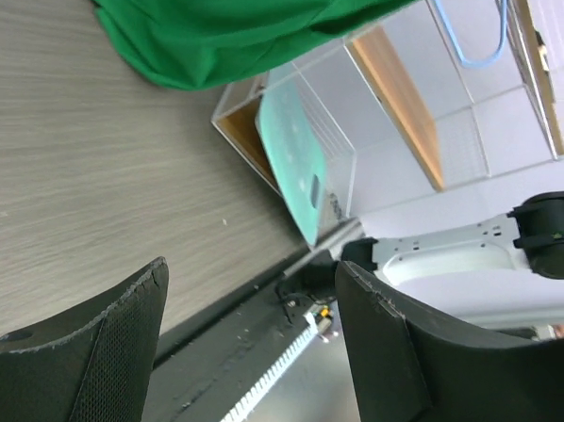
The side of the gripper that the green fabric at <190, 37> is on is the left.
From the viewpoint of this photo, the green fabric at <190, 37> is 436 mm away.
